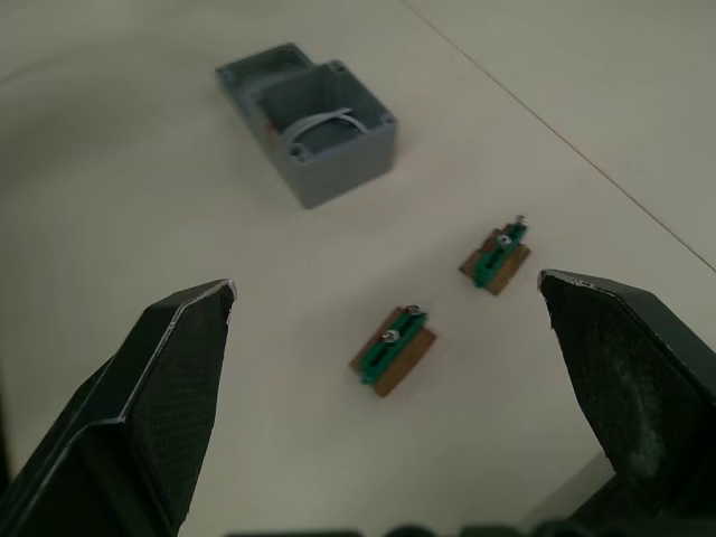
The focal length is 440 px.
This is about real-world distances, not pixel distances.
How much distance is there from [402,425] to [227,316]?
0.150 m

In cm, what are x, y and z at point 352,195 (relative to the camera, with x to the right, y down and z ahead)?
(-0.1, -5.0, 30.4)

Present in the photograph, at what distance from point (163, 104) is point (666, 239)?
38.0 centimetres

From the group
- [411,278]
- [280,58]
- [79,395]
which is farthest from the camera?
[280,58]

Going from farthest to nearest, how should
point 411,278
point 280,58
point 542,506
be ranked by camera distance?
point 280,58, point 411,278, point 542,506

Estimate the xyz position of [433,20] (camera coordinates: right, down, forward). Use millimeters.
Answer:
(76, -238, 419)

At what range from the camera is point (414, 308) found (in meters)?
0.235

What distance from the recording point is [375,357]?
22.5 cm

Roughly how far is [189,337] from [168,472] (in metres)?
0.022

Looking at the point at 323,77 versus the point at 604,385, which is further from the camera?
the point at 323,77

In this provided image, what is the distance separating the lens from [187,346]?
77mm

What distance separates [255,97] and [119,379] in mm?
277

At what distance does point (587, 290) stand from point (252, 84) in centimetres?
33.4

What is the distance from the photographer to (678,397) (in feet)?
0.201

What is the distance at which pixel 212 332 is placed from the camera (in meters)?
0.090

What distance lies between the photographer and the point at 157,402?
0.213 ft

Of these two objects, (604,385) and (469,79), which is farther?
(469,79)

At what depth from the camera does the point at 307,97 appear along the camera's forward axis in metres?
0.324

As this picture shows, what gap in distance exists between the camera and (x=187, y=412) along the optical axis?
0.075 meters

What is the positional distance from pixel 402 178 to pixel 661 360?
0.258 metres

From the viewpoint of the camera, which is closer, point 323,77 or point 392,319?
point 392,319

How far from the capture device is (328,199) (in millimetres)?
299

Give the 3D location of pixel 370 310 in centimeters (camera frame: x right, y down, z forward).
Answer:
(0.9, 2.5, 25.8)
